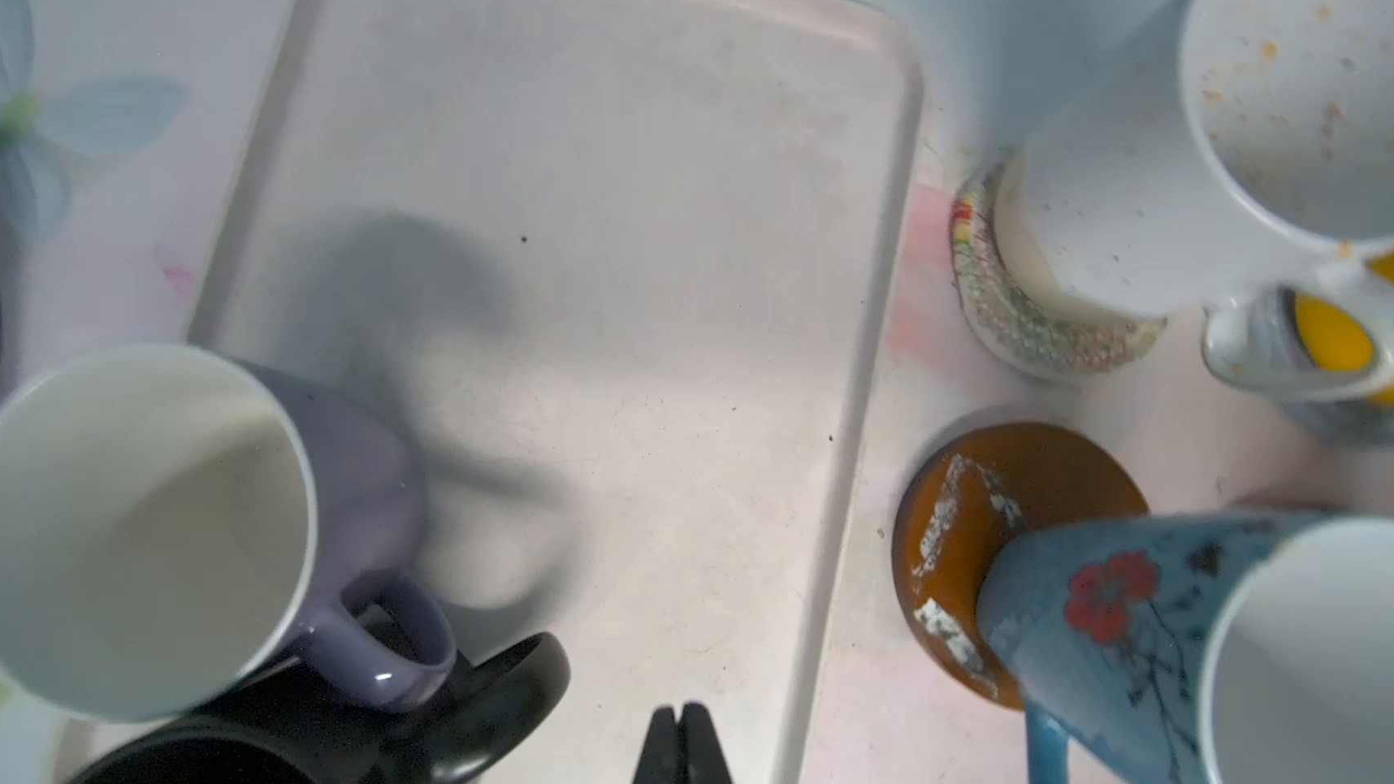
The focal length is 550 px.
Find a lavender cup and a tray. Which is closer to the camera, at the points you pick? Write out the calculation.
Lavender cup: at (129, 530), depth ≈ 16.9 cm
Tray: at (593, 133), depth ≈ 24.1 cm
Comparison: 16.9 < 24.1
Answer: lavender cup
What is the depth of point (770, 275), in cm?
24.0
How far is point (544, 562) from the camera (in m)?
0.223
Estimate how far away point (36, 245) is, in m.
0.225
